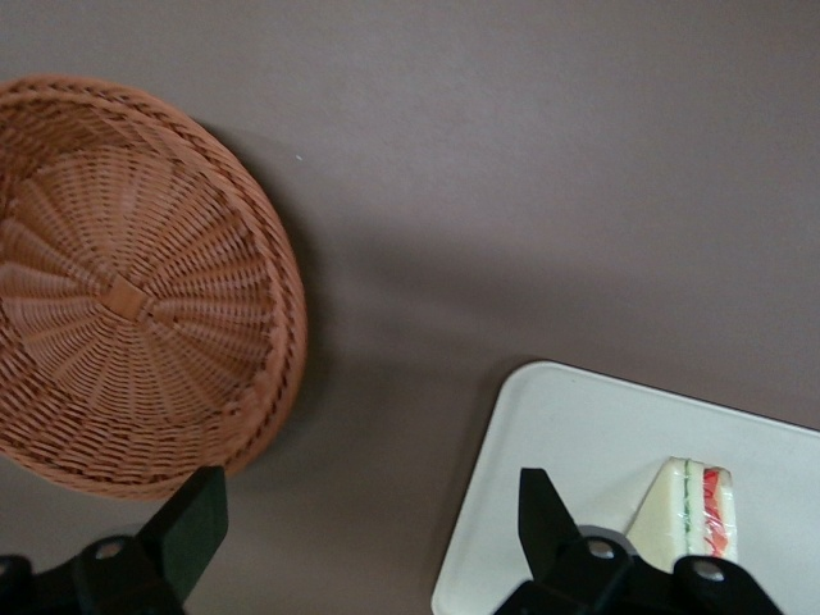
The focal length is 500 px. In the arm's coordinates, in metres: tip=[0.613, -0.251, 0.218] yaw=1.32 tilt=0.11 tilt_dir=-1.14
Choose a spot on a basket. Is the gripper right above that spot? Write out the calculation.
Basket: pixel (130, 295)
Where the gripper would land: (419, 317)
Error right in the image: about -0.218 m
Error up in the image: about 0.018 m
Image right, in the arm's axes = (cos(yaw), sin(yaw)) = (cos(1.32), sin(1.32)) = (0.248, 0.969)
Image up, in the arm's axes = (-sin(yaw), cos(yaw)) = (-0.969, 0.248)
Move = error right * image right + error up * image up = -0.218 * (0.248, 0.969) + 0.018 * (-0.969, 0.248) = (-0.072, -0.207) m
Target = tip + move = (0.613, -0.251) + (-0.072, -0.207) = (0.541, -0.458) m
Length of the move = sqrt((-0.072)^2 + (-0.207)^2) = 0.219 m
Lined up (within 0.02 m)? 0.219 >= 0.02, so no
